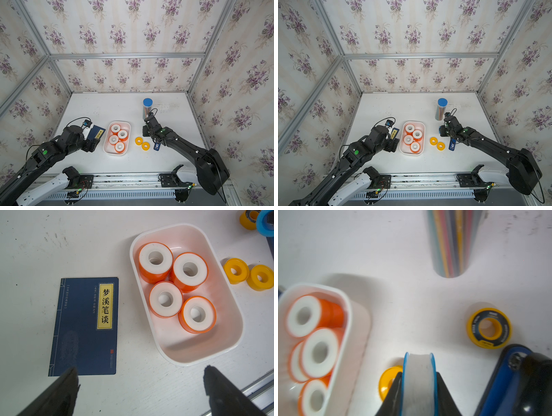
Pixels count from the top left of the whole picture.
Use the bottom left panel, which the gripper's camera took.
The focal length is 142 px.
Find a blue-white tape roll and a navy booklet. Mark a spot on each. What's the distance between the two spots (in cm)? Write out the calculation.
Blue-white tape roll: at (263, 226), depth ≈ 27.4 cm
Navy booklet: at (85, 326), depth ≈ 28.8 cm
Difference across the image ≈ 39.5 cm
Depth difference = 28.8 − 27.4 = 1.4 cm
Distance = √(difference across the image² + depth difference²) = √(39.5² + 1.4²) = 39.5 cm
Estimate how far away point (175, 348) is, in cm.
28.7
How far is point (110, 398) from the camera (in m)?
0.264
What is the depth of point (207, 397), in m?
0.269
